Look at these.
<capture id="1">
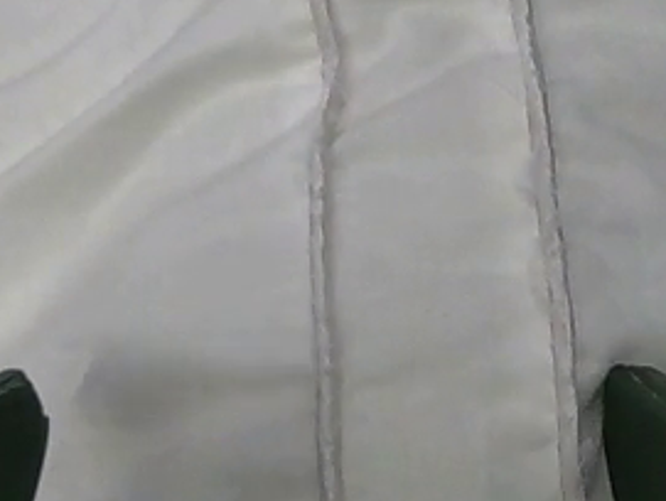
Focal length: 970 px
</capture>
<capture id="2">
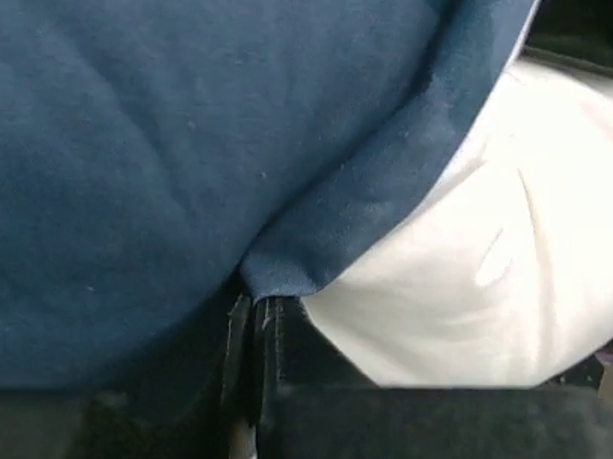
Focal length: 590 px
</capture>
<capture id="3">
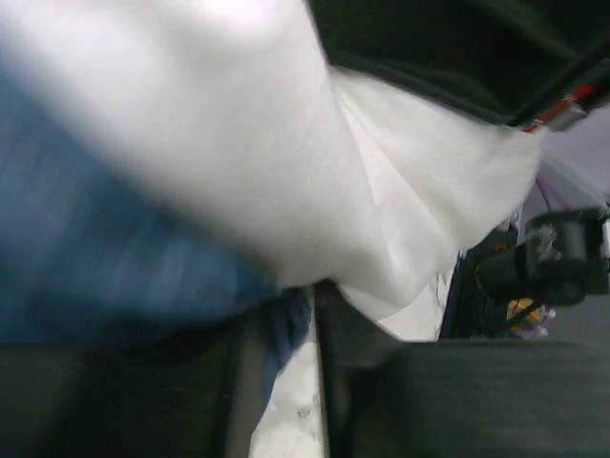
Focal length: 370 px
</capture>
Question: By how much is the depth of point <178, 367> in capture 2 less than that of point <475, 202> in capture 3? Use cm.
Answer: 5.2

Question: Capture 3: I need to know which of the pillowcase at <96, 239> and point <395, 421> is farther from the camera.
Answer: pillowcase at <96, 239>

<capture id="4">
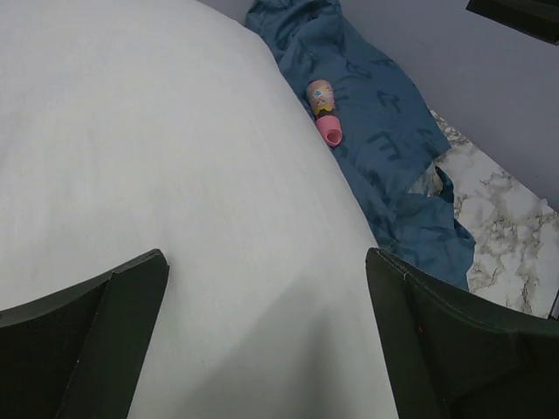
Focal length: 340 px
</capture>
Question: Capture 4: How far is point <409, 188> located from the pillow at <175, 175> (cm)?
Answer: 42.2

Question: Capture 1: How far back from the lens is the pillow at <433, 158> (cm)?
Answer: 15.7

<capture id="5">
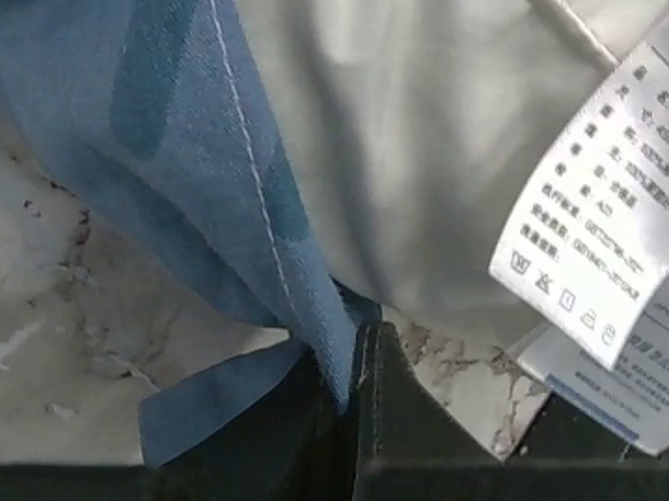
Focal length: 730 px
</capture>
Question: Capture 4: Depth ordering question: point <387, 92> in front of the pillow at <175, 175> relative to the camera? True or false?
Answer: False.

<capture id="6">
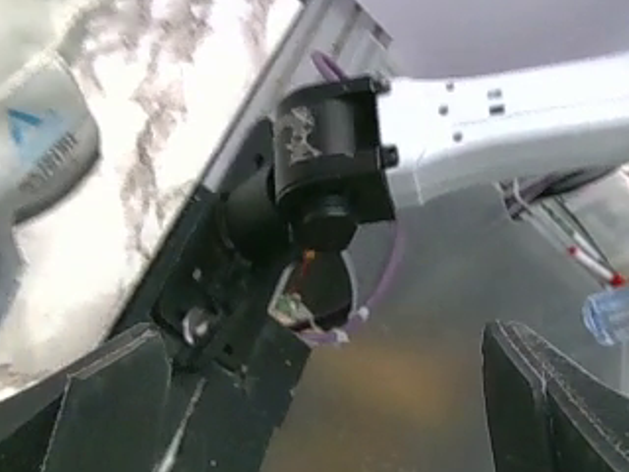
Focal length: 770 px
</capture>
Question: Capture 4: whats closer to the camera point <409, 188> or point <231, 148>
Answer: point <231, 148>

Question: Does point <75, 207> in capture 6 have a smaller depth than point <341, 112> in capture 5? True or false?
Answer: False.

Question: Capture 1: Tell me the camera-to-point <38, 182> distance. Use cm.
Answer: 17.1

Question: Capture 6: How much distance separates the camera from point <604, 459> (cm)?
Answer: 7.9

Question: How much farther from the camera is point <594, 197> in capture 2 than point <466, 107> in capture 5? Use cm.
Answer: 6.1

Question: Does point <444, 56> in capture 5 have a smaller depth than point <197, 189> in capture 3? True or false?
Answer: False.

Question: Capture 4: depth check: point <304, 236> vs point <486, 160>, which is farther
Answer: point <486, 160>

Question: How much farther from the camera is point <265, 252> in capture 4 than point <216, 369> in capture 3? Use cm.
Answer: 9.8

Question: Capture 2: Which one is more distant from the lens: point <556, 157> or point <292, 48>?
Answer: point <556, 157>

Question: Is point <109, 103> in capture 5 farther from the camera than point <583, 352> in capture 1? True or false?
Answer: False.

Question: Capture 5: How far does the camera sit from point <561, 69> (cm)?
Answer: 12.3

